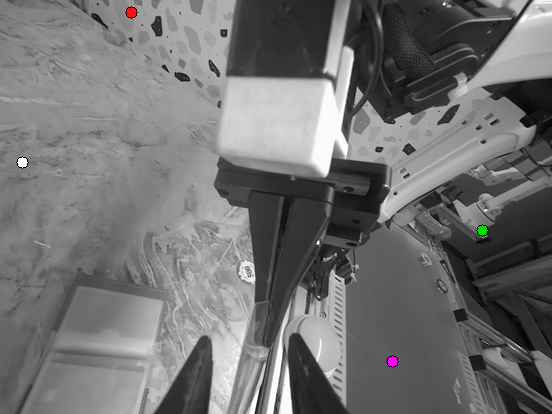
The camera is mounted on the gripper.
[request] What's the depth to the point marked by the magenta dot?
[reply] Approx. 45.1 cm.
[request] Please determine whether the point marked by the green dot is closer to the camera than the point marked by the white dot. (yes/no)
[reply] No.
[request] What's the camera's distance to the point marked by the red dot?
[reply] Approx. 58.3 cm.
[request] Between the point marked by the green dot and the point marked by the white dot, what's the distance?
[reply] Approx. 153.2 cm.
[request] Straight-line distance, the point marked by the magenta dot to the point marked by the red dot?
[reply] Approx. 95.3 cm.
